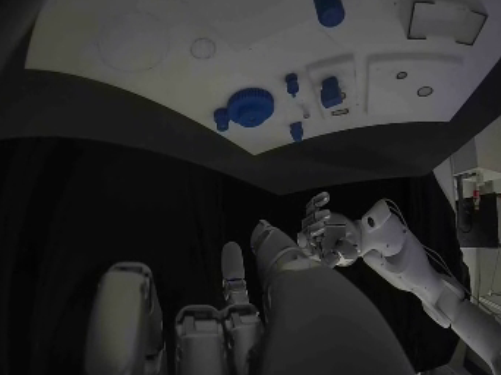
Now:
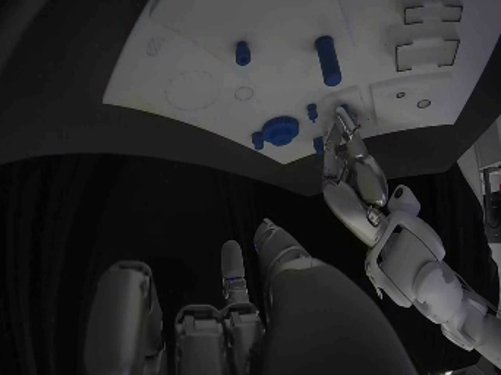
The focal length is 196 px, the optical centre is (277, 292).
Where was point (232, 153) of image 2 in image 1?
[191, 136]
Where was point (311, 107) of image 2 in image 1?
[290, 78]
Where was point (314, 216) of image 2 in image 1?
[284, 215]
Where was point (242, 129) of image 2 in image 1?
[201, 103]
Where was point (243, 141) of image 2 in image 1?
[203, 120]
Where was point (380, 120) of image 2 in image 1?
[370, 107]
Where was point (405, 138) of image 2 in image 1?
[393, 133]
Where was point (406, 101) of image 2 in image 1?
[406, 85]
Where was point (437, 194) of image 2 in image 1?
[411, 198]
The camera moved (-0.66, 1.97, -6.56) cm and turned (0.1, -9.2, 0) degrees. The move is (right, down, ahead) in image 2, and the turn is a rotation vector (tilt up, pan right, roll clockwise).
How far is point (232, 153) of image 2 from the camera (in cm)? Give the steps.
In image 1: (191, 136)
Lens distortion: too large to triangulate
Depth by eye ~ 35.3 cm
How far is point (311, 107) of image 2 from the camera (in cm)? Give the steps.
In image 1: (290, 78)
Lens distortion: too large to triangulate
Depth by eye ~ 23.0 cm
